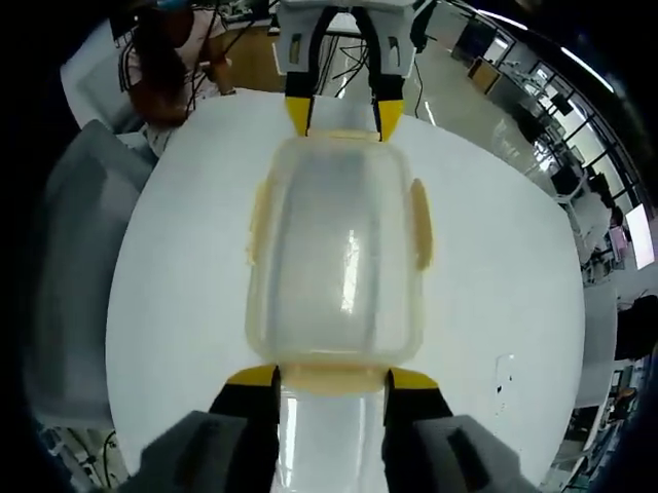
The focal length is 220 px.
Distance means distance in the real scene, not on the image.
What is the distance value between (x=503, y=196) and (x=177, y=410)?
65.1 cm

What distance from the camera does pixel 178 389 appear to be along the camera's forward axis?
0.555 feet

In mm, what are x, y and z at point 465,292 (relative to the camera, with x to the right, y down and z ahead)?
(184, 40, 253)

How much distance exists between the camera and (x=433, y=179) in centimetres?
30.1

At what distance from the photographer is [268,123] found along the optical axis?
0.952ft

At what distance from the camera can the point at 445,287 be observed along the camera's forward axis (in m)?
0.250

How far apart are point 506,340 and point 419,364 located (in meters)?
0.177

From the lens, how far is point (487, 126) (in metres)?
1.843

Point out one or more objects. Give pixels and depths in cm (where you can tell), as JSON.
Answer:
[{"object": "person", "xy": [170, 62]}, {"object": "yellow latch", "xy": [331, 378], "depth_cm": 11.0}, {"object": "clear box", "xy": [334, 267]}]

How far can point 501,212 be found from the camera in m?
0.316

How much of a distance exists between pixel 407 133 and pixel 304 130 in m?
0.273

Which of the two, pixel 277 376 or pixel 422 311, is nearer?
pixel 277 376

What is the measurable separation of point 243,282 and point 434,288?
0.225m

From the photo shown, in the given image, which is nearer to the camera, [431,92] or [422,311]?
[422,311]

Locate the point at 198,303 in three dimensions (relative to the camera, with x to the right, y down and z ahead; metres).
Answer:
(-0.144, 0.045, 0.203)

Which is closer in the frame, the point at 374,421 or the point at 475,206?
the point at 374,421

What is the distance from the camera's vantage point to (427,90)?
179.8 cm

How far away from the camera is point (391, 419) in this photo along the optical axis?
0.065 metres
